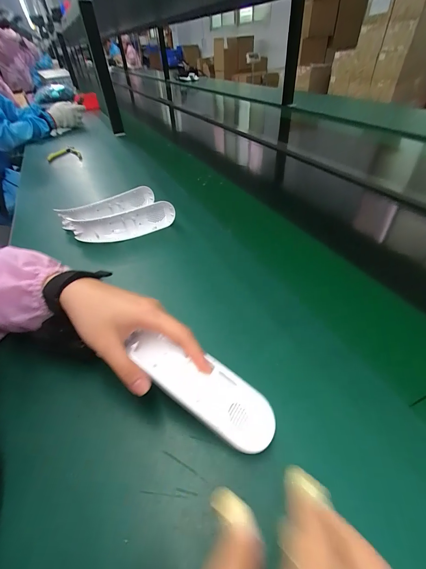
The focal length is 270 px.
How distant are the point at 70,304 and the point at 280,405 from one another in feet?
0.855

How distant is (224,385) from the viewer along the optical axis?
26.9cm

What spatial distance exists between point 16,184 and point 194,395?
146.7 centimetres

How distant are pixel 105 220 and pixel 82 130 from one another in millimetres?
1050

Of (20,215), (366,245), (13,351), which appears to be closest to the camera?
(13,351)

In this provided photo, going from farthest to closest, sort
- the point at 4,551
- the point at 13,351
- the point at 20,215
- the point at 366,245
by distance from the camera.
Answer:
1. the point at 366,245
2. the point at 20,215
3. the point at 13,351
4. the point at 4,551

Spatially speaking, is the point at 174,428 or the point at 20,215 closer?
the point at 174,428

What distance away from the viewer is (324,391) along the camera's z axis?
0.312 m

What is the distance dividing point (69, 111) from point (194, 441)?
1.609 meters

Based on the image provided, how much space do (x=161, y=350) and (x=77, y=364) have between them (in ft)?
0.377

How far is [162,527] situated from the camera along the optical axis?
0.208 metres

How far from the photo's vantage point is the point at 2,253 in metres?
0.292

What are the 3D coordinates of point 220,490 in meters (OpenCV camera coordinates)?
(0.004, 0.128, 0.167)

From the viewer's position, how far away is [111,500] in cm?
22.2

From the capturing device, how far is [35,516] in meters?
0.213

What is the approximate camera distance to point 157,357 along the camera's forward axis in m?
0.275

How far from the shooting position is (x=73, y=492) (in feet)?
0.741

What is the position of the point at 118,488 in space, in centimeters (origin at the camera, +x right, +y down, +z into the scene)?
(-8.0, 17.3, 22.9)

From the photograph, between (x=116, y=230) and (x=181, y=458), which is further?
(x=116, y=230)

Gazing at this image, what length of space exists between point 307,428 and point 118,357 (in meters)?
0.214

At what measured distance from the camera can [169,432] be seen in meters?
0.260

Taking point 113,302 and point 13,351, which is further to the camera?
point 13,351

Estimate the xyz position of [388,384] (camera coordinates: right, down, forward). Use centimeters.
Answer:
(19.2, 11.0, 29.4)
